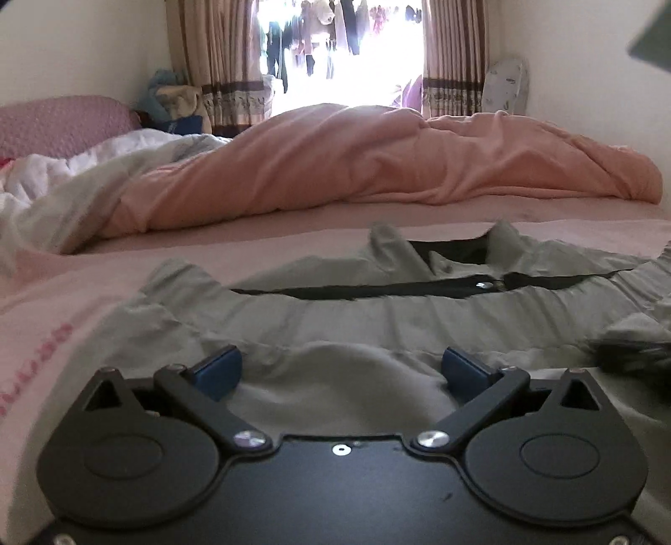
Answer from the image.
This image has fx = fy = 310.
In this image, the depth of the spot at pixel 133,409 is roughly 6.5 cm.
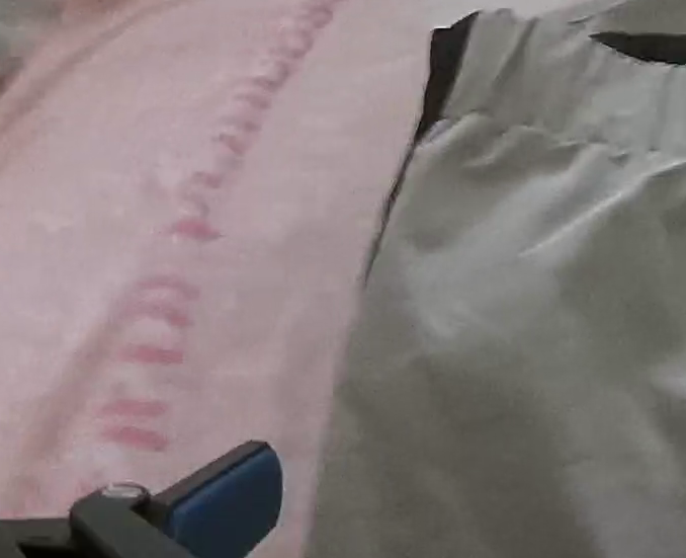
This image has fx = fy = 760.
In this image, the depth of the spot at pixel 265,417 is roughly 24.9 cm.
